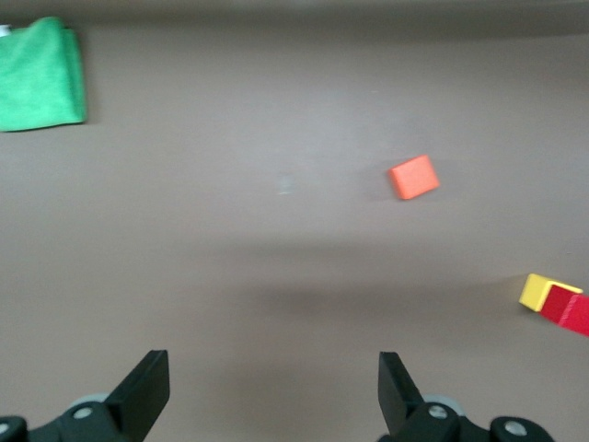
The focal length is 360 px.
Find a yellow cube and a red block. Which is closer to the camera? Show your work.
Yellow cube: pixel (537, 287), depth ≈ 52.8 cm
Red block: pixel (565, 308), depth ≈ 46.7 cm
Compare the depths: 46.7 < 52.8
Closer: red block
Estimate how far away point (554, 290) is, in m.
0.497
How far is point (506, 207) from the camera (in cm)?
54.3
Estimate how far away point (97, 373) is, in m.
0.615
